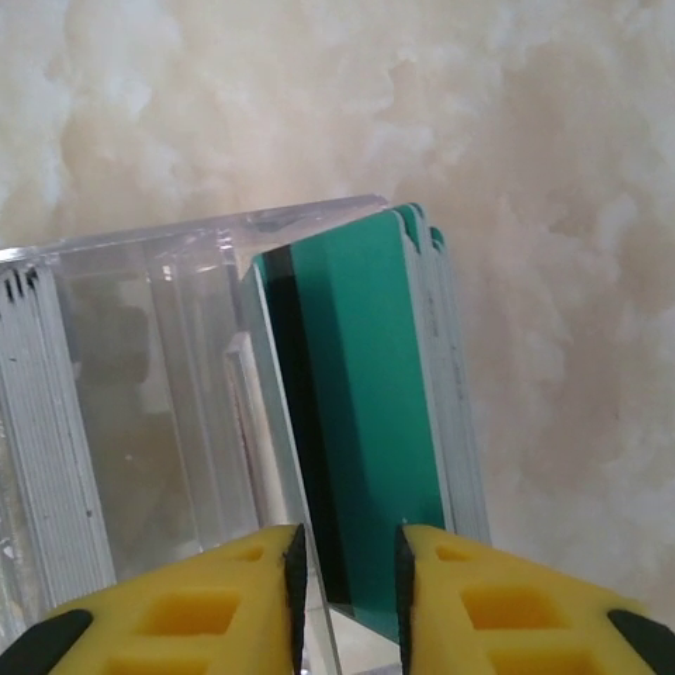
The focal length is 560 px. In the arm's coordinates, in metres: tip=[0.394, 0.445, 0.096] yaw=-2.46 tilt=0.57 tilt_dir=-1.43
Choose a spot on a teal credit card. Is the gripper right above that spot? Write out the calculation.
Teal credit card: pixel (364, 407)
Spot straight below the gripper: (300, 498)
Error right in the picture ≈ 0.008 m
Error up in the picture ≈ 0.024 m
Picture right, in the arm's axes = (cos(yaw), sin(yaw)) = (cos(-2.46), sin(-2.46)) = (-0.777, -0.630)
Picture up, in the arm's axes = (-sin(yaw), cos(yaw)) = (0.630, -0.777)
Move = error right × picture right + error up × picture up = 0.008 × (-0.777, -0.630) + 0.024 × (0.630, -0.777) = (0.009, -0.024) m
Target = tip + move = (0.394, 0.445) + (0.009, -0.024) = (0.403, 0.421) m
Length of the move = √(0.009² + (-0.024)²) = 0.026 m
Lined up (within 0.02 m)? 0.026 ≥ 0.02, so no
